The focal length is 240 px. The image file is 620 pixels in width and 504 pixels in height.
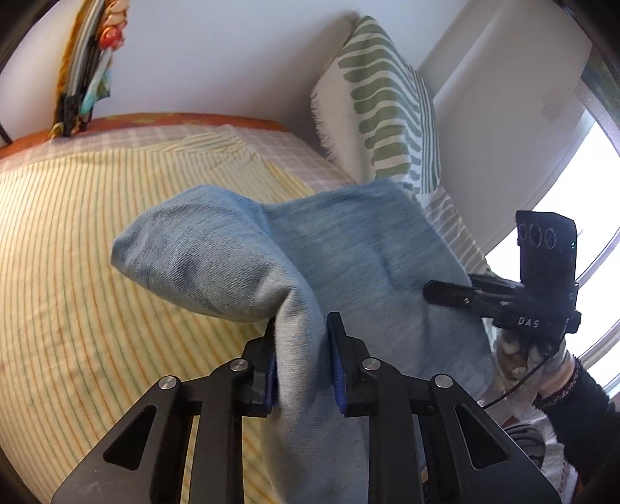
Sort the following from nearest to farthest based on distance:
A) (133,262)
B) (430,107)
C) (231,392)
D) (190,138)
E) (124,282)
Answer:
(231,392) → (133,262) → (124,282) → (190,138) → (430,107)

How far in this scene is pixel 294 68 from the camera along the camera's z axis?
0.47m

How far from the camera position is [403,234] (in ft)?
0.70

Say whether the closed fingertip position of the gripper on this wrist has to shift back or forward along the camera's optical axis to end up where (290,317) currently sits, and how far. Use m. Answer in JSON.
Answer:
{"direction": "back", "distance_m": 0.033}

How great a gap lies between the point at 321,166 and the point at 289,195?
0.20 meters

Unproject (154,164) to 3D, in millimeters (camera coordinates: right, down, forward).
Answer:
(-201, -125, 254)

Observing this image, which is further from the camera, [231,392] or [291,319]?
[291,319]

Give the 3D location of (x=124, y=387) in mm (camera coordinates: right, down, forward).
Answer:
(-120, 86, 107)

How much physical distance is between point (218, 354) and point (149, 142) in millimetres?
328

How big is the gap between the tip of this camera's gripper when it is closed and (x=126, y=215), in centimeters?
21.1

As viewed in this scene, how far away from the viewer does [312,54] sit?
45.8cm

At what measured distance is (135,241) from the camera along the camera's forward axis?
0.337 feet

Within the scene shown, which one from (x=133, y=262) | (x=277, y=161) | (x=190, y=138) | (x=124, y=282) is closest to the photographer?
(x=133, y=262)

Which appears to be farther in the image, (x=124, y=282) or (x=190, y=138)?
(x=190, y=138)

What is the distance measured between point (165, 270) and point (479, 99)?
155.4 centimetres

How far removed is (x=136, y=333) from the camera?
13.6 centimetres

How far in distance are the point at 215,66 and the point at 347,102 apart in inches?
12.55

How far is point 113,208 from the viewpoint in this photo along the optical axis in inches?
7.40

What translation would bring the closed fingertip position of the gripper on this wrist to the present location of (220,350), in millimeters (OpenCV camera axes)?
(-64, 35, 32)

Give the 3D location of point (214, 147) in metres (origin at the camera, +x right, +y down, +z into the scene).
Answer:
(-0.151, -0.183, 0.343)

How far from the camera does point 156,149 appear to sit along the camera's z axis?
272 millimetres

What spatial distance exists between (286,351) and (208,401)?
0.130 ft

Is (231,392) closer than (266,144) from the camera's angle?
Yes

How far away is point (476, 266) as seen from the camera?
32.34 inches

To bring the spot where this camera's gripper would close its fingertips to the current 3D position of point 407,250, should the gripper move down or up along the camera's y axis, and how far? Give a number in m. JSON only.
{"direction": "up", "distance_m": 0.042}

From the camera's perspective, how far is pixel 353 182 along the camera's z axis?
525 mm

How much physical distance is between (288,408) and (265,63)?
62.2 centimetres
